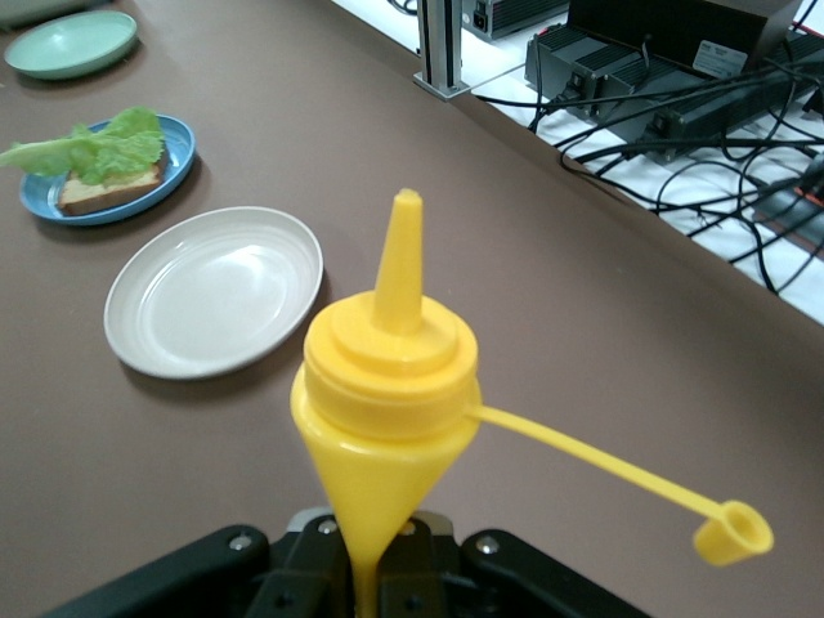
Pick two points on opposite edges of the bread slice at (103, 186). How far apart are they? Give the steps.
Actual size ≈ 11.6 cm
Edge pixels: (58, 198), (163, 172)
Apparent size = √((163 − 58)² + (198 − 172)²) = 108 px
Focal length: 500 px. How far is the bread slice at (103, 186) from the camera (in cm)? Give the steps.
Distance = focal length × actual size ÷ apparent size = 500 × 11.6 ÷ 108 = 53.7 cm
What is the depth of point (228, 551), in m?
0.106
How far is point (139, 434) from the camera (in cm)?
39.2
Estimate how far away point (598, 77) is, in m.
0.560
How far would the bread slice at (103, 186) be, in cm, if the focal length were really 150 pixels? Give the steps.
Distance = focal length × actual size ÷ apparent size = 150 × 11.6 ÷ 108 = 16.1 cm
